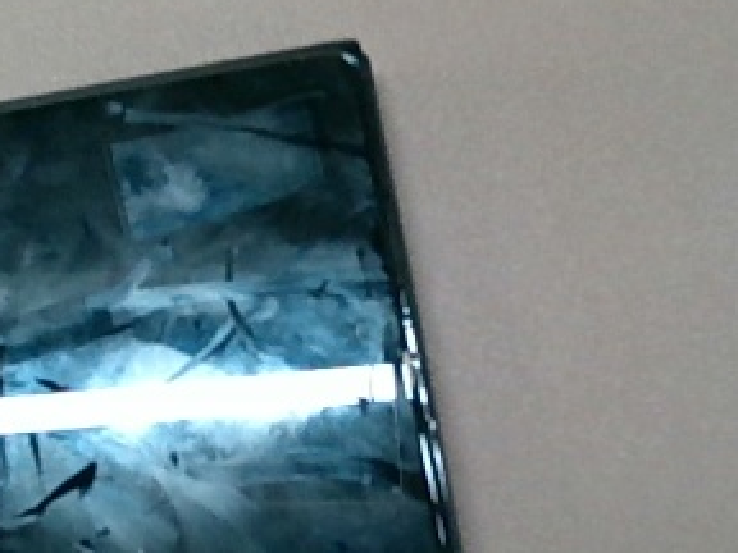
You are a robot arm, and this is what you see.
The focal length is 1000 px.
depth of the spot at pixel (721, 398): 16.9 centimeters.
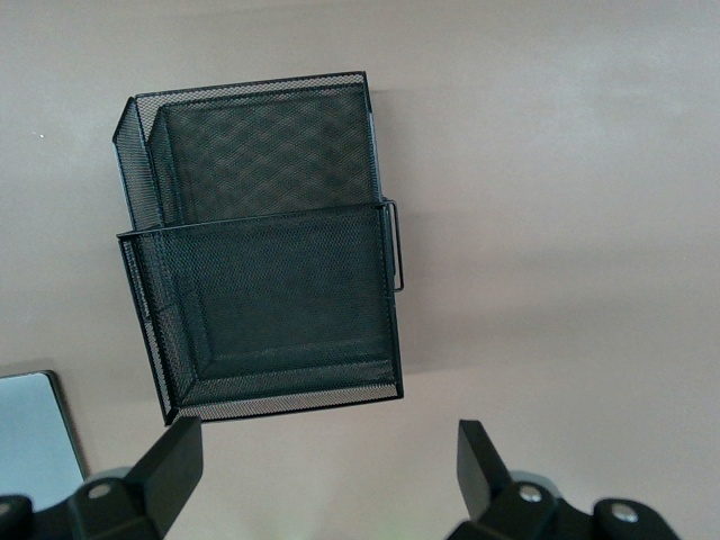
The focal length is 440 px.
depth of the spot at pixel (331, 88): 51.7 centimeters.
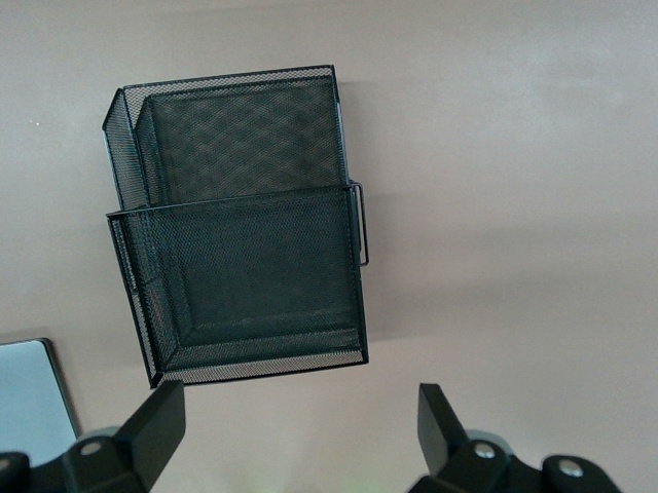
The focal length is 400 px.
depth of the spot at pixel (567, 181): 56.1 centimeters.
